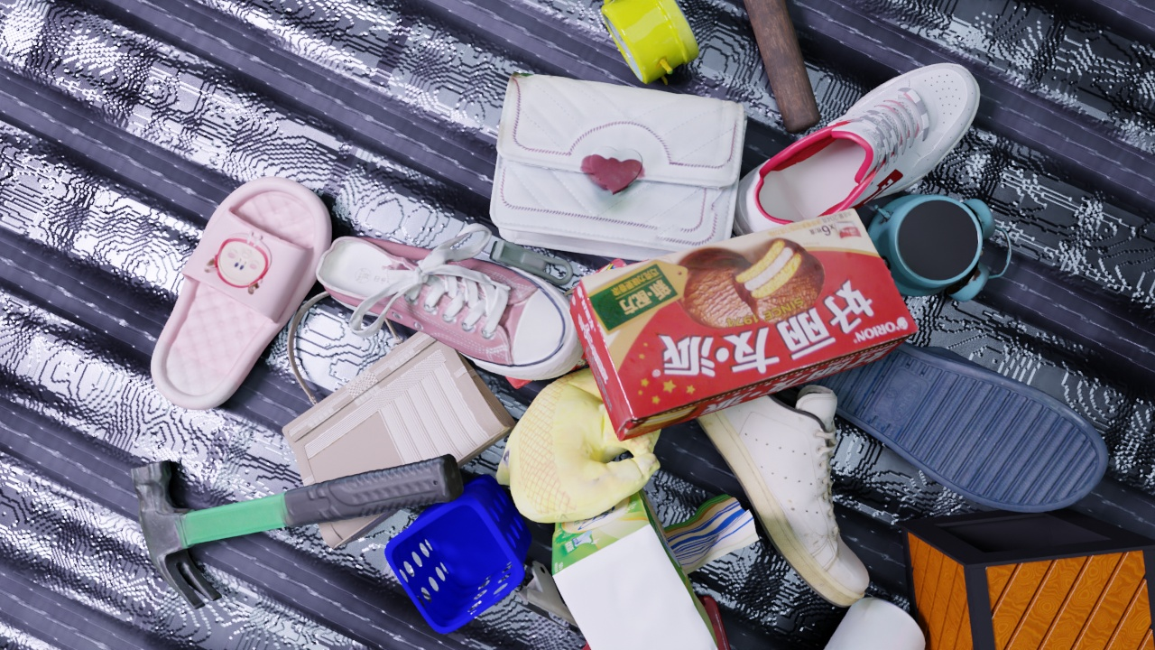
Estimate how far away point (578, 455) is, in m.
0.63
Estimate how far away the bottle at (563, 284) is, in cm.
70.6
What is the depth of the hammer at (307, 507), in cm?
67.0
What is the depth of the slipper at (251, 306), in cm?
71.7
